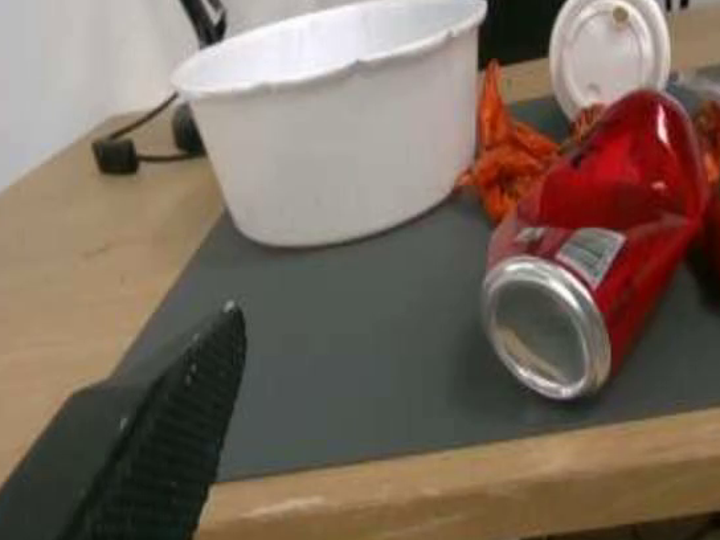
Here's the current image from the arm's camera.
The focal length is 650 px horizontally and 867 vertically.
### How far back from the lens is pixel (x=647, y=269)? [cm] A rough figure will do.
25

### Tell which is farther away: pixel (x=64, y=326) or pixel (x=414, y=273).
pixel (x=64, y=326)

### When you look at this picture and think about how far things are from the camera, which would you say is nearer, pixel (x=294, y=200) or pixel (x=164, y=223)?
pixel (x=294, y=200)

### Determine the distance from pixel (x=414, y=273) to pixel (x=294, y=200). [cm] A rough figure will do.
9

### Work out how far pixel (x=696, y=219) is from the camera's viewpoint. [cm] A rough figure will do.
27

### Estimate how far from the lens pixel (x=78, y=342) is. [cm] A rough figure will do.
42

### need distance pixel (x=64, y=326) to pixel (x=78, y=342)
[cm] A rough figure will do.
3

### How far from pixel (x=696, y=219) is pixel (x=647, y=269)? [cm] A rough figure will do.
4

